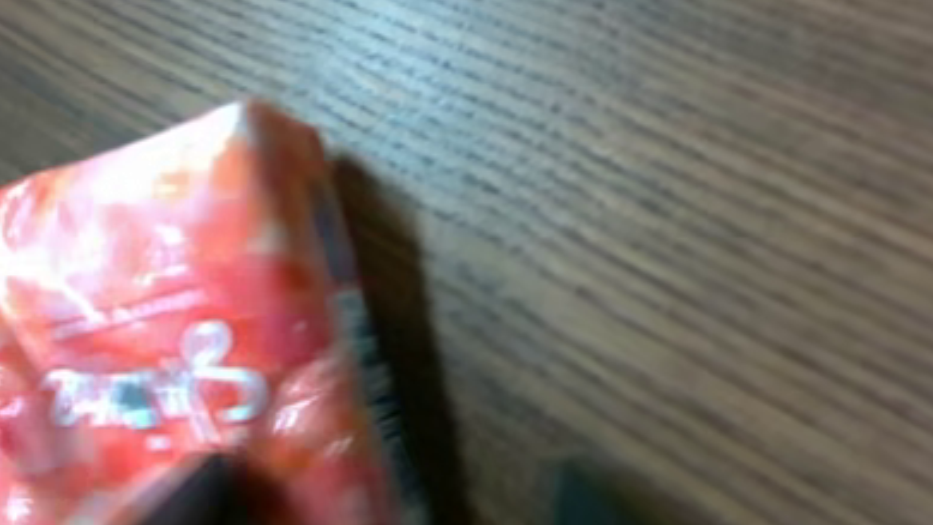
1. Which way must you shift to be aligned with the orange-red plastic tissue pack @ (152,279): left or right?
Confirmed: left.
